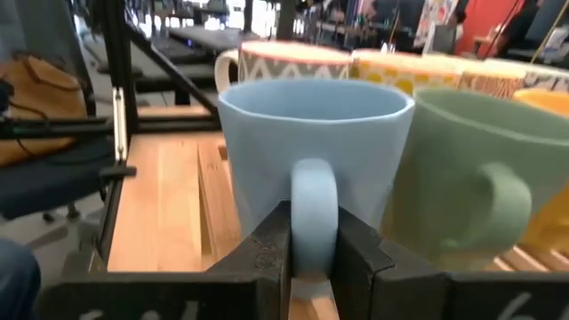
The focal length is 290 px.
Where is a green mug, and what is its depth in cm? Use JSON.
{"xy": [483, 172], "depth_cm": 12.8}
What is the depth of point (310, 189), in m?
0.089
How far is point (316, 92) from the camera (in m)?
0.180
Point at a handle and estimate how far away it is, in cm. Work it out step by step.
Pixel: (315, 191)
Edges: (314, 158), (314, 281)
Apparent size = 281 - 158 = 123 px
Real size: about 4.1 cm
Depth = focal length * real size / apparent size = 290 * 4.1 / 123 = 9.7 cm
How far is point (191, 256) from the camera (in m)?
0.384
